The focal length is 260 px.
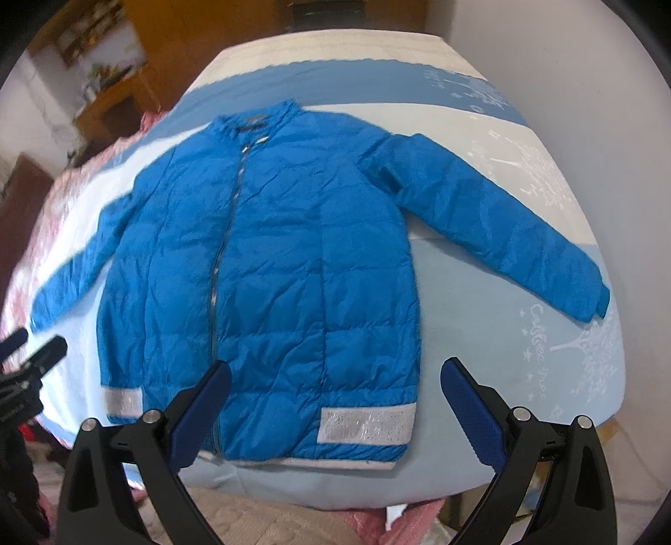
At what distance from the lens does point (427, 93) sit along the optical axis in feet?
1.564

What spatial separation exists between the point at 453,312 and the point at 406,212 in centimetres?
14.4

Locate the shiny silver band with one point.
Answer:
(365,425)

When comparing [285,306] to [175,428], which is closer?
[175,428]

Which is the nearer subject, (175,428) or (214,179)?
(175,428)

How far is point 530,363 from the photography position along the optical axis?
0.239 m

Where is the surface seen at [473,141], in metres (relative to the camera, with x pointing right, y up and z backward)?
(0.260, 0.254, -0.401)

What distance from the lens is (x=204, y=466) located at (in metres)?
0.216

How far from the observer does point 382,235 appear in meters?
0.303

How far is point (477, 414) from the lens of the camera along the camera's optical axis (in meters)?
0.071

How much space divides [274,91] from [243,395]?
0.621 m

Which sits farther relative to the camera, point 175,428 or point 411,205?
point 411,205

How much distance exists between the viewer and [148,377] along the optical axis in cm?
24.7

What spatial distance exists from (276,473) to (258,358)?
134mm

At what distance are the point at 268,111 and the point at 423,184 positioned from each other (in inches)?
13.88

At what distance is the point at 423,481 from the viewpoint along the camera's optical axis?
0.201 metres

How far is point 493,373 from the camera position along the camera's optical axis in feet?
0.795

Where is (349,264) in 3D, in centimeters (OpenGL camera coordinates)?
(1.5, 0.9, -28.7)
